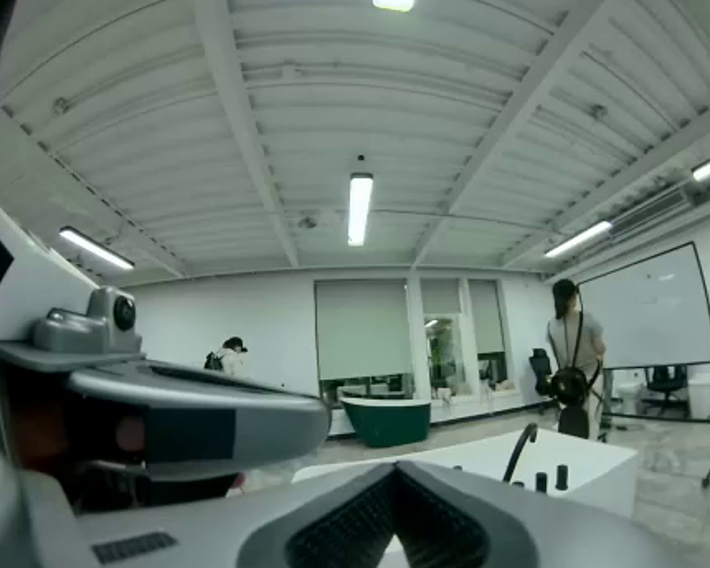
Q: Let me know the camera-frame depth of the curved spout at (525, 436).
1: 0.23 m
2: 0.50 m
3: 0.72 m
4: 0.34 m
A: 2: 0.50 m
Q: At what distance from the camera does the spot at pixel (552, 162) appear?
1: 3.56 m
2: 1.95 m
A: 2: 1.95 m
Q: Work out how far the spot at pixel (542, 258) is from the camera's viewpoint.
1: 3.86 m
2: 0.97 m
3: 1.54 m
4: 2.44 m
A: 1: 3.86 m
